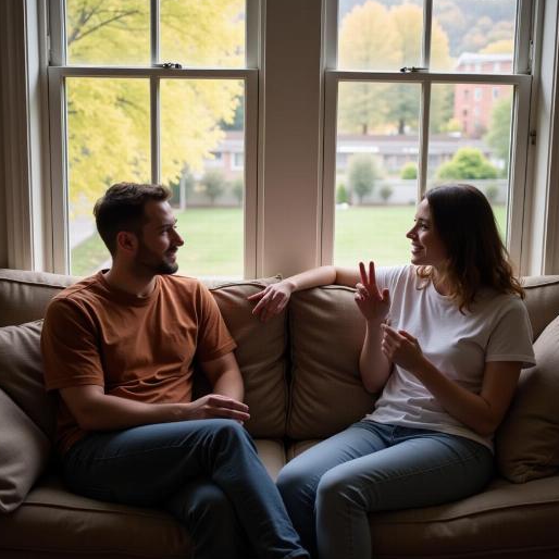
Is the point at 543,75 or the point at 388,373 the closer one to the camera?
the point at 388,373

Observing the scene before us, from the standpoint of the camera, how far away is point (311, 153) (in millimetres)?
2650

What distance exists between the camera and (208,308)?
90.5 inches

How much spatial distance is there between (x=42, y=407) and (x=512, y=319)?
1329 millimetres

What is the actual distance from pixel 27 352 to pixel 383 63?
1625 millimetres

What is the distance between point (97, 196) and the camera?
2.78 metres

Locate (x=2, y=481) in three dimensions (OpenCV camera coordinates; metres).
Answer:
(-0.68, 0.49, 1.80)

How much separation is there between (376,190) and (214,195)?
611 millimetres

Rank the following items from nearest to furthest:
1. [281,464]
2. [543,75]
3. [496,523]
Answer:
[496,523], [281,464], [543,75]

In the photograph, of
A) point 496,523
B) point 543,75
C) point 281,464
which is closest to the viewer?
point 496,523

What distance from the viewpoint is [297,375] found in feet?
7.87

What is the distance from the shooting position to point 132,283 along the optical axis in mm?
2143

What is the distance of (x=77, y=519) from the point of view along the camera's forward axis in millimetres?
1813

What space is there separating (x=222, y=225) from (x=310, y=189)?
0.37 metres

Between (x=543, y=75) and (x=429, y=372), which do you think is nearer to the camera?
(x=429, y=372)

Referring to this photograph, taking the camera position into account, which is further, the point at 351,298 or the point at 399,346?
the point at 351,298

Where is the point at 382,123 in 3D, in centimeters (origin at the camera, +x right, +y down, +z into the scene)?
(38, -58, 275)

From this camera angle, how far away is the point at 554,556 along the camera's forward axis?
185 centimetres

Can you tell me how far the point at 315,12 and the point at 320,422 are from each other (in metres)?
1.41

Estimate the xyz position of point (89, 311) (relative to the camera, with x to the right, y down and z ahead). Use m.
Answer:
(-0.53, 0.09, 2.04)

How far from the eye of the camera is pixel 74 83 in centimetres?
273

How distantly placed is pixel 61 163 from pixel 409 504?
176cm

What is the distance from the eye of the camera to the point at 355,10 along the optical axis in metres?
2.73
